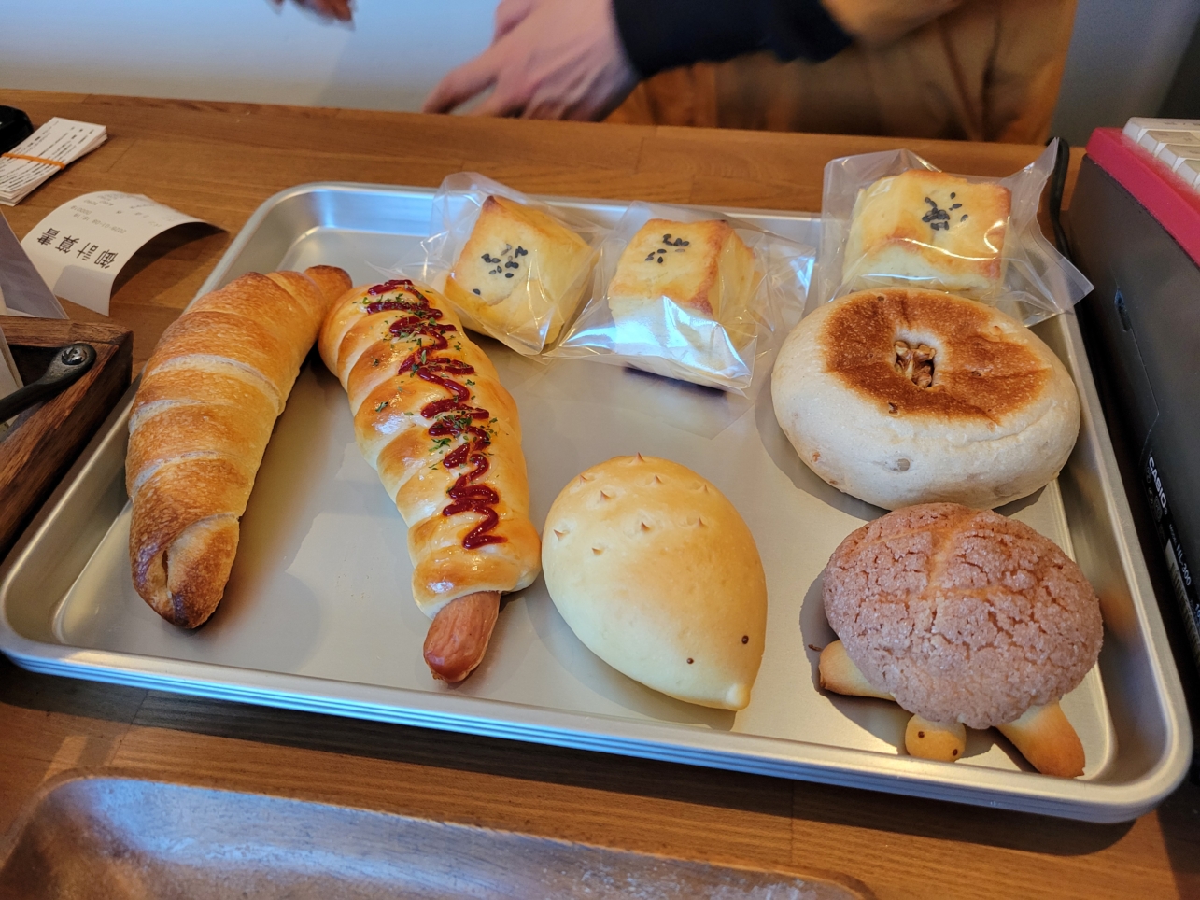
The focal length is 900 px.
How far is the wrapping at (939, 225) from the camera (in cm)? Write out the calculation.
Edge pixels: (818, 292), (1093, 285)
Physical span: about 9.8 cm
Span in pixels = sqrt((1093 - 818)^2 + (292 - 285)^2) = 275 px
Distance from the camera = focal length * physical span / span in pixels = 900 * 9.8 / 275 = 32.1 cm
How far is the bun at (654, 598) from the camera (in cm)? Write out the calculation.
Edge pixels: (659, 457), (659, 691)
Physical span: about 6.3 cm
Span in pixels = 691 - 457 = 234 px
Distance from the camera = focal length * physical span / span in pixels = 900 * 6.3 / 234 = 24.2 cm
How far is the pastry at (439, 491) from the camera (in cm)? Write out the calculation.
Edge pixels: (348, 290), (475, 666)
Physical span: about 12.3 cm
Span in pixels = sqrt((475 - 348)^2 + (666 - 290)^2) = 397 px
Distance from the camera = focal length * physical span / span in pixels = 900 * 12.3 / 397 = 27.9 cm
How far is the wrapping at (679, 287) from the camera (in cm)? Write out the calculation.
Edge pixels: (547, 355), (813, 251)
Physical span: about 10.2 cm
Span in pixels = sqrt((813 - 547)^2 + (355 - 251)^2) = 286 px
Distance from the camera = focal length * physical span / span in pixels = 900 * 10.2 / 286 = 32.1 cm
